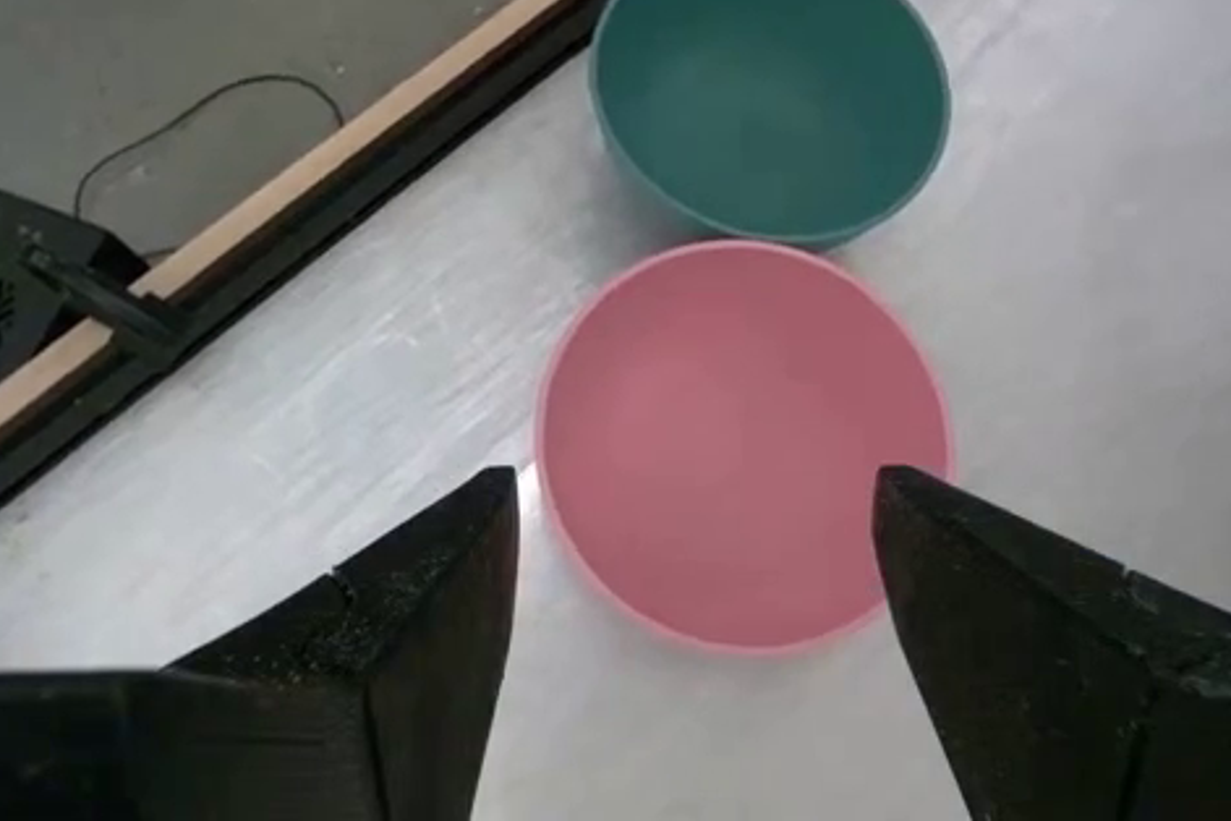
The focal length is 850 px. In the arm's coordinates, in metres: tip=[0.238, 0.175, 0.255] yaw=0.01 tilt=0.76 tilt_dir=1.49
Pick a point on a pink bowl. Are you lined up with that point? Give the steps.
Pink bowl: pixel (740, 443)
Going straight down, the gripper lands at: (595, 655)
Offset right in the image ≈ 0.060 m
Offset up in the image ≈ 0.084 m
Image right, in the arm's axes = (cos(yaw), sin(yaw)) = (cos(0.01), sin(0.01)) = (1.000, 0.010)
Image up, in the arm's axes = (-sin(yaw), cos(yaw)) = (-0.010, 1.000)
Move = offset right × image right + offset up × image up = 0.060 × (1.000, 0.010) + 0.084 × (-0.010, 1.000) = (0.059, 0.085) m
Target = tip + move = (0.238, 0.175) + (0.059, 0.085) = (0.297, 0.260) m
Length of the move = √(0.059² + 0.085²) = 0.103 m
Lined up (within 0.02 m)? 0.103 ≥ 0.02, so no
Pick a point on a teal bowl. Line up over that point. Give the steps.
Teal bowl: pixel (774, 84)
Going straight down, the gripper lands at: (595, 655)
Offset right in the image ≈ 0.081 m
Offset up in the image ≈ 0.257 m
Image right, in the arm's axes = (cos(yaw), sin(yaw)) = (cos(0.01), sin(0.01)) = (1.000, 0.010)
Image up, in the arm's axes = (-sin(yaw), cos(yaw)) = (-0.010, 1.000)
Move = offset right × image right + offset up × image up = 0.081 × (1.000, 0.010) + 0.257 × (-0.010, 1.000) = (0.078, 0.258) m
Target = tip + move = (0.238, 0.175) + (0.078, 0.258) = (0.316, 0.433) m
Length of the move = √(0.078² + 0.258²) = 0.270 m
Lined up to begin with (within 0.02 m)? 0.270 ≥ 0.02, so no
